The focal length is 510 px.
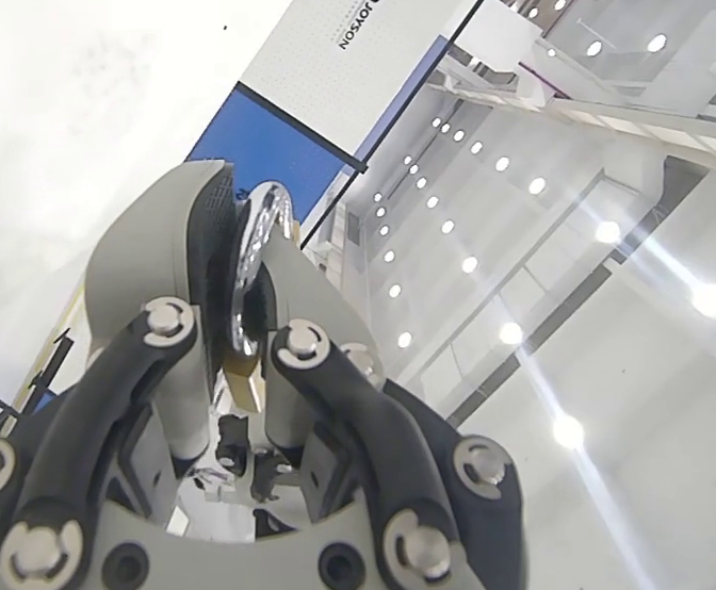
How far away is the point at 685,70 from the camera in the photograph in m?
8.361

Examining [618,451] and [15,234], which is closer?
[15,234]

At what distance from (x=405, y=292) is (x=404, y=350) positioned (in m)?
1.284

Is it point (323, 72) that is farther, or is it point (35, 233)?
point (323, 72)

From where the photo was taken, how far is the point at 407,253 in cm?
1209.2

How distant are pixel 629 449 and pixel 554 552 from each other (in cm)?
200.0

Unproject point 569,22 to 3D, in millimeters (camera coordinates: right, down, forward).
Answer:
(4260, -5423, 10410)

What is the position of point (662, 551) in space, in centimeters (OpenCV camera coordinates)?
(399.7, 338.0, 797.4)

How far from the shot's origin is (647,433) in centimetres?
852.7

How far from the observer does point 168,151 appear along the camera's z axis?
0.531 metres

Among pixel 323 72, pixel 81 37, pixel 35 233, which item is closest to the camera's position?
pixel 81 37

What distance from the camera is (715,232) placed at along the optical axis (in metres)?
8.348

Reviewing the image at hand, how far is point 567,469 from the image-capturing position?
933.4 centimetres

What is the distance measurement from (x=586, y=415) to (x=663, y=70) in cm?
567.2

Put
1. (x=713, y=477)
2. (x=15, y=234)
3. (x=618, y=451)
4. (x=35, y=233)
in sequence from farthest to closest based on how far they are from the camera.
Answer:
(x=618, y=451)
(x=713, y=477)
(x=35, y=233)
(x=15, y=234)

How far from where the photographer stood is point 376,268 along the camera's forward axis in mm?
12572

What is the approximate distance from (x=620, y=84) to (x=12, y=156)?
10874mm

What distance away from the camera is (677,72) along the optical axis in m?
8.468

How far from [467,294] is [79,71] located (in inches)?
431.43

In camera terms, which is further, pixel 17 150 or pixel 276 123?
pixel 276 123

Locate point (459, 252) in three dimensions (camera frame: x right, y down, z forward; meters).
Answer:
(2.086, -0.903, 11.270)

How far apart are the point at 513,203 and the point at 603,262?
6.782 ft

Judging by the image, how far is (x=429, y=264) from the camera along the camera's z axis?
11646 millimetres
